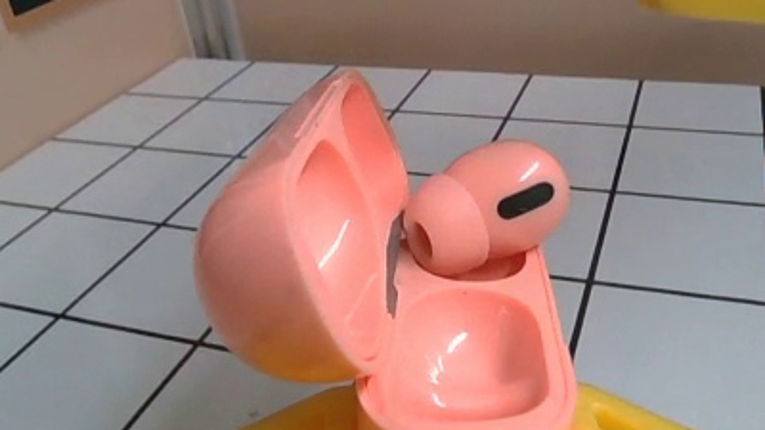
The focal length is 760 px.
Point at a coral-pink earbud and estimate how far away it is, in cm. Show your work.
Position in the image: (490, 209)
Edge pixels: (406, 235), (565, 176)
Size in pixels = √((565 - 406)² + (235 - 176)²) = 170 px
Actual size ≈ 2.2 cm
Distance from the camera = focal length × actual size / size in pixels = 760 × 2.2 / 170 = 9.8 cm
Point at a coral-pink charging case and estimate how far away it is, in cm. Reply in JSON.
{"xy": [465, 373], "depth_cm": 7.9}
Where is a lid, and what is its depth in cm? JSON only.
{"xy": [295, 239], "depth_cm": 6.2}
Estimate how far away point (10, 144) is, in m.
0.643
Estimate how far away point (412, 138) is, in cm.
61.6
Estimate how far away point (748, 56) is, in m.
0.694
